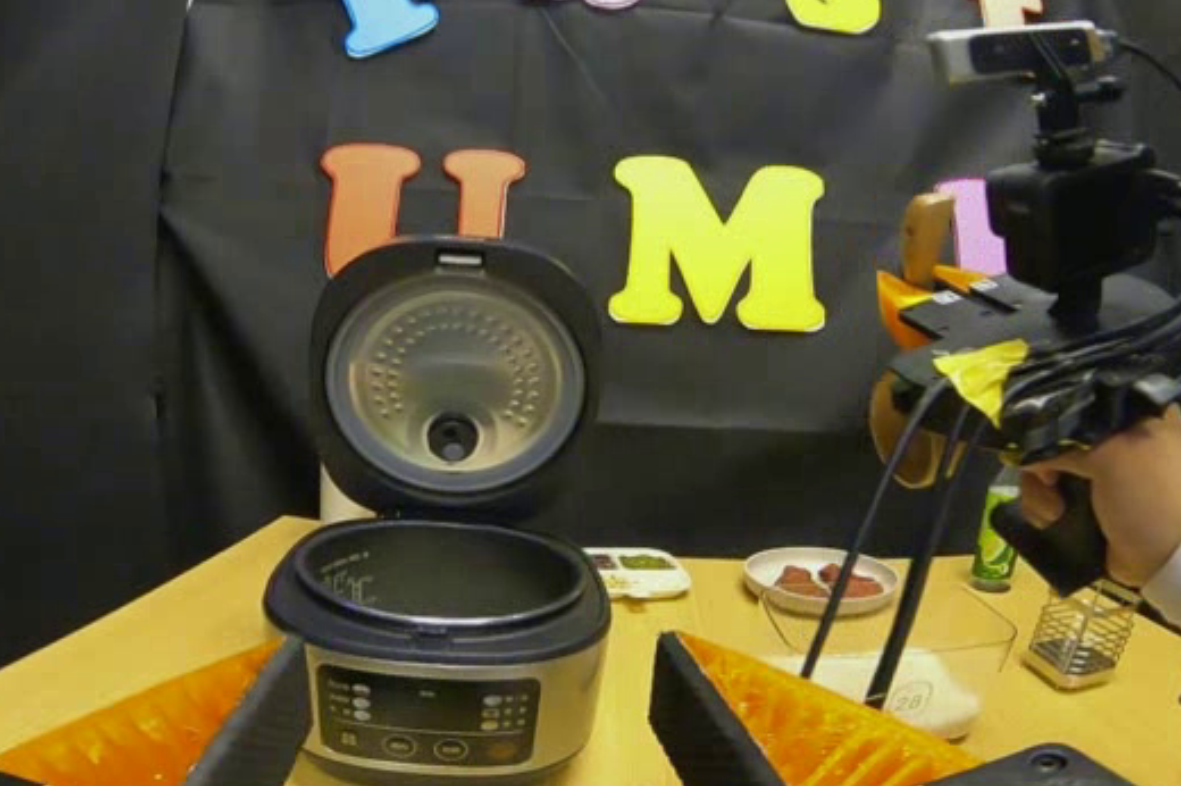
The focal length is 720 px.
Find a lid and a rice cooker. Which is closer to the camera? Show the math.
Lid: pixel (448, 319), depth: about 56.0 cm
Rice cooker: pixel (437, 709), depth: about 37.1 cm
Compare the depths: 37.1 < 56.0
Closer to the camera: rice cooker
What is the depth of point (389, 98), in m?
1.23
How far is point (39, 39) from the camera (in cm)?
86.2
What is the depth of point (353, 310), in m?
0.55
